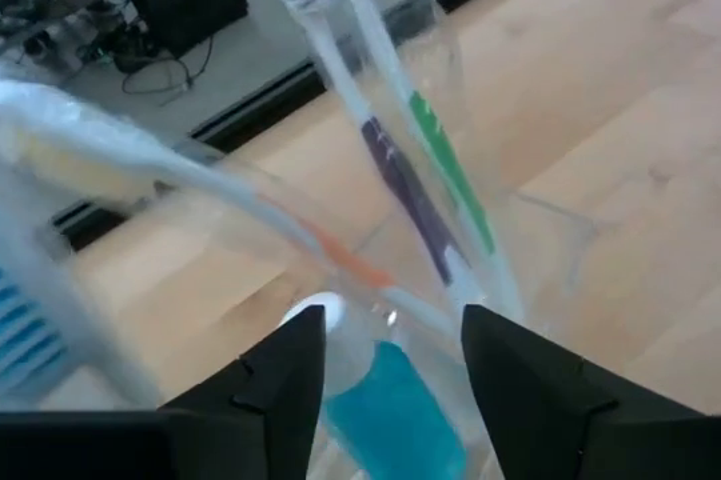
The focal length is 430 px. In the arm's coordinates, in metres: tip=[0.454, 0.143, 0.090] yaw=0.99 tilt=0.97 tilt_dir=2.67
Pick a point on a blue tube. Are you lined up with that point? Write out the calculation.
Blue tube: at (387, 408)
Where the gripper would land if lowered vertically: (398, 346)
Offset right in the picture: about -0.005 m
Offset up in the picture: about -0.015 m
Picture right, in the arm's axes = (cos(yaw), sin(yaw)) = (cos(0.99), sin(0.99)) = (0.549, 0.836)
Picture up, in the arm's axes = (-sin(yaw), cos(yaw)) = (-0.836, 0.549)
Move = offset right * picture right + offset up * picture up = -0.005 * (0.549, 0.836) + (-0.015) * (-0.836, 0.549) = (0.010, -0.012) m
Target = tip + move = (0.454, 0.143) + (0.010, -0.012) = (0.464, 0.131) m
Distance to move = sqrt(0.010^2 + (-0.012)^2) = 0.016 m
Lined up (within 0.02 m)? 0.016 < 0.02, so yes
